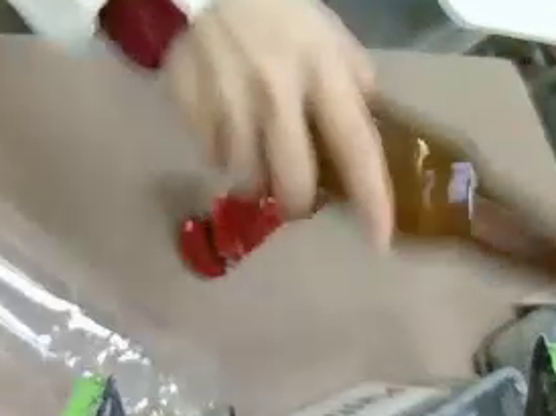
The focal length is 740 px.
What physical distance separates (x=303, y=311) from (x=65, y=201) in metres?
0.213

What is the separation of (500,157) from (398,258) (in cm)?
28.5

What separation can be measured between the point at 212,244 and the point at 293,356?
11.8 cm

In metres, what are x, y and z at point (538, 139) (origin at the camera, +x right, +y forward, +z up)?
(0.368, 0.988, 0.093)

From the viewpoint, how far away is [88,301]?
0.461 meters

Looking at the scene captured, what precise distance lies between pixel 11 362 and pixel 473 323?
0.484 meters

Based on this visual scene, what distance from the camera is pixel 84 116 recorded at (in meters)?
0.509

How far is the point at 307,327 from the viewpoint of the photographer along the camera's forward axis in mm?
583

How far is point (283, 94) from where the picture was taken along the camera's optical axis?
13.12 inches

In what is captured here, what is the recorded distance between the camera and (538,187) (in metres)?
0.937

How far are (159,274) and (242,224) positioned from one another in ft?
0.232

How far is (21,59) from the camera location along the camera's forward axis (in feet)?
1.607

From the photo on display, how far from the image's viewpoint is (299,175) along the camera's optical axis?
1.119 ft

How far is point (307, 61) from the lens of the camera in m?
0.340

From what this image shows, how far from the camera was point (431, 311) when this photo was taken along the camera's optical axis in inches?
27.34

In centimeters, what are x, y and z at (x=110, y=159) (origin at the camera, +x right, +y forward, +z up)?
(-11.9, 51.3, 3.5)

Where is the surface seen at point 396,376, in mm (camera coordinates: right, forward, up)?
(106, 633, -148)

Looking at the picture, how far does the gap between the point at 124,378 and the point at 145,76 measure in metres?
0.237
